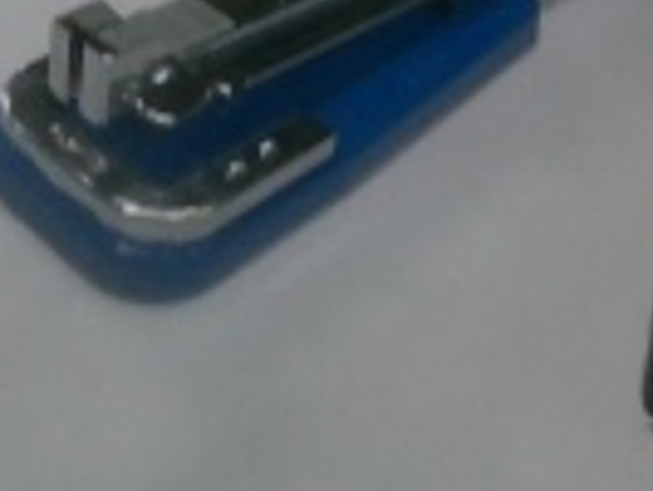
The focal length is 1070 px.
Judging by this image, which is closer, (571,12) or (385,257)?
(385,257)

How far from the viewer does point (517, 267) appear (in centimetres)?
21.1

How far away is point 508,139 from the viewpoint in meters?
0.237

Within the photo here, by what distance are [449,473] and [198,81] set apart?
7.8 cm

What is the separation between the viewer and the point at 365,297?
19.8 centimetres

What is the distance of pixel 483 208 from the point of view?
0.724 ft

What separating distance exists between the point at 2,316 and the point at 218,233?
1.59 inches

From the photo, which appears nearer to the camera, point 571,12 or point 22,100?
point 22,100

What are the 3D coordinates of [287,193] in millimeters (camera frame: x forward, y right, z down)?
(199, -8, -10)

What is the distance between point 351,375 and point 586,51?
12.0 cm

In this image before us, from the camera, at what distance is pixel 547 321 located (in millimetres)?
203

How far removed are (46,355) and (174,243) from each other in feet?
0.096

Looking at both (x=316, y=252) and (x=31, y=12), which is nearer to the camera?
(x=316, y=252)

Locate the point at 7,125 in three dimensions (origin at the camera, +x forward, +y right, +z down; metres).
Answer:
(0.192, -0.060, -0.022)

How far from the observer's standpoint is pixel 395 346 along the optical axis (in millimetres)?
192

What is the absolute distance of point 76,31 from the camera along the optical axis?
171 mm

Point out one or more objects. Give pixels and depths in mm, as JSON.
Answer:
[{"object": "stapler", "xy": [297, 76], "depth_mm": 211}]

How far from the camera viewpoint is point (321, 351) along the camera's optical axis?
0.616 feet
